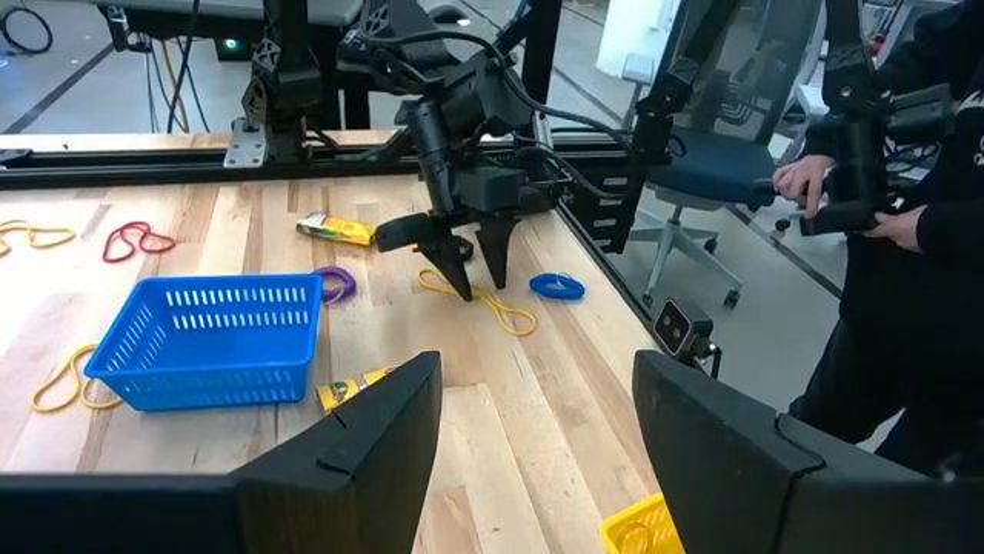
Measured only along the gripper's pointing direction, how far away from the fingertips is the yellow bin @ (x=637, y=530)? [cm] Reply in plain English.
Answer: In the gripper's forward direction, the gap from the tips to the yellow bin @ (x=637, y=530) measures 13.5 centimeters.
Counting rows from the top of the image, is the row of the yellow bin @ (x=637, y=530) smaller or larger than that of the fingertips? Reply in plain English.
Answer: The row number is larger for the yellow bin @ (x=637, y=530).
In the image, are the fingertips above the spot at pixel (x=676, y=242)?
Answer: No.
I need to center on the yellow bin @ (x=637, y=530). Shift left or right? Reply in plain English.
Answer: With the gripper as reference, the yellow bin @ (x=637, y=530) sits to the right.
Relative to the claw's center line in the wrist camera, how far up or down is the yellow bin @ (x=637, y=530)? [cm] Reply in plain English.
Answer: In the eye-in-hand camera, the up/down gap between the gripper's aim and the yellow bin @ (x=637, y=530) is 18.8 centimeters down.
